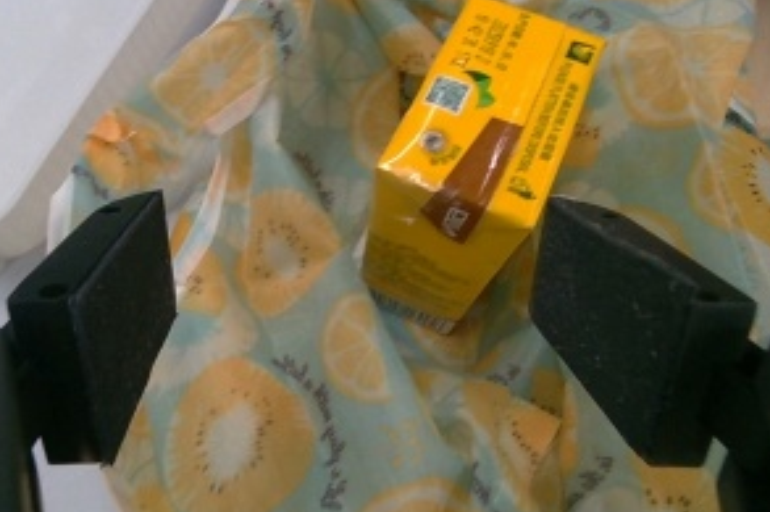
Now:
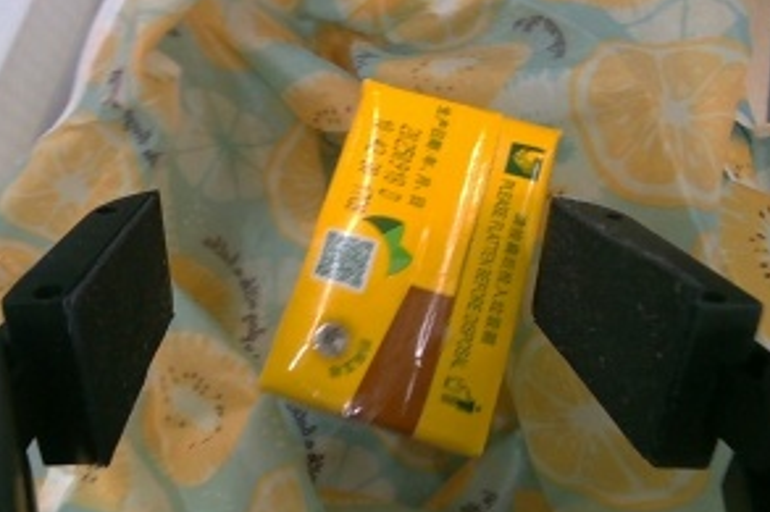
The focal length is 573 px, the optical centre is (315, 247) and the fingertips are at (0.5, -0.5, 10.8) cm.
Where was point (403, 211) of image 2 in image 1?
[491, 70]
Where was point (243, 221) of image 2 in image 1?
[327, 145]
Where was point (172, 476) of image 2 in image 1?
[255, 310]
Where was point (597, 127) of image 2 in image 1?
[631, 76]
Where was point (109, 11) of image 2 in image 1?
out of view
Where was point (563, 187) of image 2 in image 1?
[601, 124]
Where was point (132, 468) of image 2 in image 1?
[228, 294]
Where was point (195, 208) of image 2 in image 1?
[293, 126]
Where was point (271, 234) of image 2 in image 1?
[349, 159]
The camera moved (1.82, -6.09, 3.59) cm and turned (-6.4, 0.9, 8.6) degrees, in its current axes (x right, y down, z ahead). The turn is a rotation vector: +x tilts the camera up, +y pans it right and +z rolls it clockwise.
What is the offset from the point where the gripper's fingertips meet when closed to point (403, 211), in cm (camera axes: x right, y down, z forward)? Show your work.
In image 1: (491, 70)
Lens distortion: small
Without the rotation = (491, 70) rotated by (6.4, -0.9, -8.6) degrees = (454, -27)
Parallax in y = -27 - 211 = -238 px
Pixels from centre = -27 - 247 = -274 px
Depth = (focal length * move down - pixels from centre * move ahead) / parallax = (573 * (-6.09) - (-274) * 3.59) / (-238) = (-3489.57 - (-983.66)) / (-238) = -2505.91 / (-238) = 10.5 cm
Right of the camera = (x - centre x) * depth / focal length = (403 - 315) * 10.5 / 573 = 1.6 cm
Down from the camera = (y - centre y) * depth / focal length = (211 - 247) * 10.5 / 573 = -0.7 cm
Offset = (right, down, depth) - fingertips = (1.6, -0.7, 10.5) - (0.5, -0.5, 10.8) = (1.1, -0.2, -0.3) cm
Would closing now pinch that exact spot? yes
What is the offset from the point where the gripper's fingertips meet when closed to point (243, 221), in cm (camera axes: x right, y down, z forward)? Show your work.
In image 1: (327, 145)
Lens distortion: small
Without the rotation = (327, 145) rotated by (6.4, -0.9, -8.6) degrees = (298, 78)
Parallax in y = 78 - 221 = -143 px
Pixels from centre = 78 - 247 = -169 px
Depth = (focal length * move down - pixels from centre * move ahead) / parallax = (573 * (-6.09) - (-169) * 3.59) / (-143) = (-3489.57 - (-606.71)) / (-143) = -2882.86 / (-143) = 20.2 cm
Right of the camera = (x - centre x) * depth / focal length = (243 - 315) * 20.2 / 573 = -2.5 cm
Down from the camera = (y - centre y) * depth / focal length = (221 - 247) * 20.2 / 573 = -0.9 cm
Offset = (right, down, depth) - fingertips = (-2.5, -0.9, 20.2) - (0.5, -0.5, 10.8) = (-3.0, -0.4, 9.4) cm
Would closing now pinch that exact spot? no
